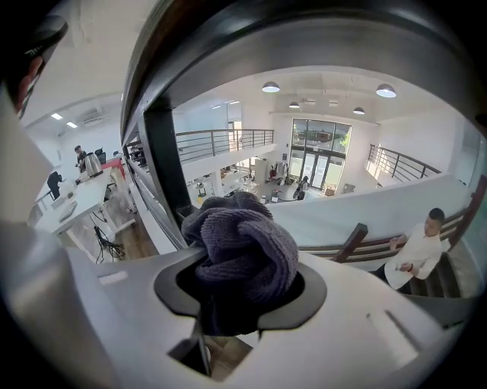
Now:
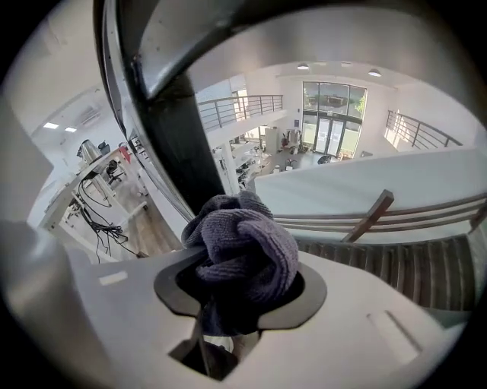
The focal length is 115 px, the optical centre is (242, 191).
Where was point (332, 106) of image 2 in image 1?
[319, 141]
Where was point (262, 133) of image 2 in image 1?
[253, 163]
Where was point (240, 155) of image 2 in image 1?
[230, 183]
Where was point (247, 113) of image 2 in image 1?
[240, 145]
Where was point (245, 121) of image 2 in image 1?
[237, 152]
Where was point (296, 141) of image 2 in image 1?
[283, 173]
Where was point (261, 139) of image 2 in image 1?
[251, 169]
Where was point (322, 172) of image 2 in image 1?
[301, 207]
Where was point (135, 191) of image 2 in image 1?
[124, 207]
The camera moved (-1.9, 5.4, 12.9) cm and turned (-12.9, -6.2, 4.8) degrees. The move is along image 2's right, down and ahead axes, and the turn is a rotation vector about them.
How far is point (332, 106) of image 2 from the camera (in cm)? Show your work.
Same point in image 1: (319, 141)
Lens distortion: too large to triangulate
Estimated depth ≈ 371.3 cm
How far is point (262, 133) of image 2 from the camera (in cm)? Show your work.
Same point in image 1: (253, 163)
Lens distortion: small
With the camera's turn undone = (253, 163) rotated by (12.9, 6.2, -4.8) degrees = (264, 131)
Disparity in x = 264 − 262 = 2 px, too small to triangulate
Estimated depth ≈ 677.0 cm
